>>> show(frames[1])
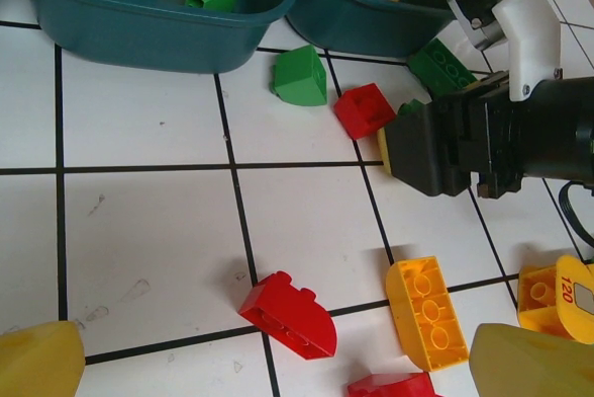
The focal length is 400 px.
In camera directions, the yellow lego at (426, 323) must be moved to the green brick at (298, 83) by 7.5 centimeters left, 15.4 centimeters up and 3.4 centimeters forward.
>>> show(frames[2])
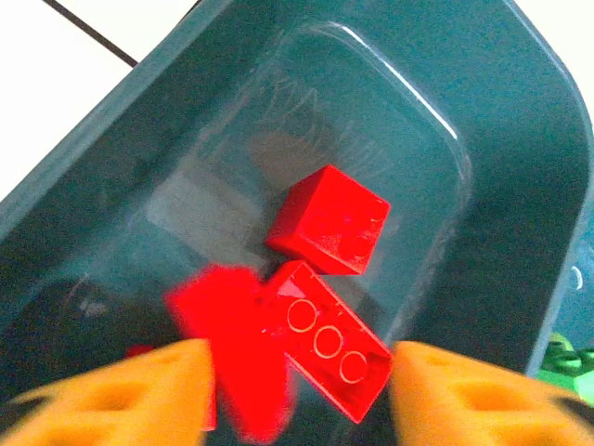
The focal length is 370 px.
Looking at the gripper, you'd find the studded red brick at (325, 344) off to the right in this shot.
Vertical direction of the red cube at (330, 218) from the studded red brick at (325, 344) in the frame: up
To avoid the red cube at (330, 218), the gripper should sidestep left.
